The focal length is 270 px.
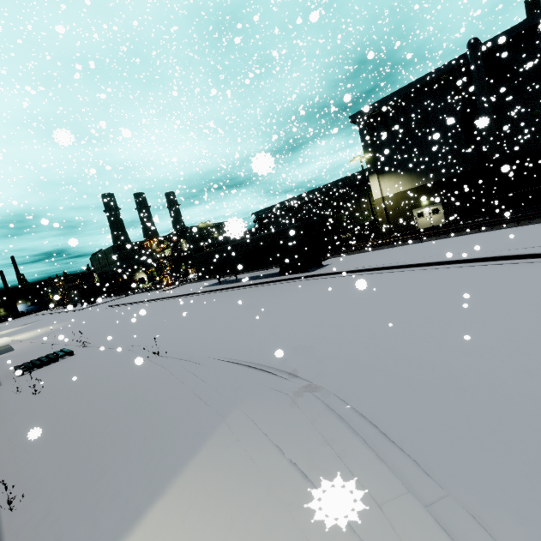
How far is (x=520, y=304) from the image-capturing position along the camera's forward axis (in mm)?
6496

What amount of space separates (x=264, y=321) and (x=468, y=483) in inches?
335

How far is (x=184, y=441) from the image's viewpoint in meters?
4.22

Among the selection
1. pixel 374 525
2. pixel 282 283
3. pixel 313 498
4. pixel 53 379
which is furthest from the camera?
pixel 282 283

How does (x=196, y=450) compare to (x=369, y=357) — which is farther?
(x=369, y=357)

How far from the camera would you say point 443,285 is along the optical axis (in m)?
9.46

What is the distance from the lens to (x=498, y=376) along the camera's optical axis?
166 inches

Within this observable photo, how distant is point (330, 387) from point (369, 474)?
7.51 feet

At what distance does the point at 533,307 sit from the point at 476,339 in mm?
2052

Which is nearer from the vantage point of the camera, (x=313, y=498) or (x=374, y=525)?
(x=374, y=525)

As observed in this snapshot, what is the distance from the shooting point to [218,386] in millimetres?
5752

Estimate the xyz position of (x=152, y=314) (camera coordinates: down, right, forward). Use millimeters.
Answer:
(3462, -9300, 21570)

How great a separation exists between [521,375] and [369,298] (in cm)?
613

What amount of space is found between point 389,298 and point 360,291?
6.65 ft

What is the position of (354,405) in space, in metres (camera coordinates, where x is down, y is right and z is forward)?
(2.18, 1.36, 4.44)

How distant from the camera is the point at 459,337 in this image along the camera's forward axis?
5.71 meters

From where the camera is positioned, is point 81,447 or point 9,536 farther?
point 81,447

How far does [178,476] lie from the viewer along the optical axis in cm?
354

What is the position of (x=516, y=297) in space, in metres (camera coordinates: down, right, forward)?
(0.69, 6.26, 6.98)

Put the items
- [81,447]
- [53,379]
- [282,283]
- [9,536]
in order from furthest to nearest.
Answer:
[282,283], [53,379], [81,447], [9,536]

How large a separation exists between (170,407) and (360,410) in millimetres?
3587

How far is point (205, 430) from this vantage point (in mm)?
4346

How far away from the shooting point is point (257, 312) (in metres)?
12.8
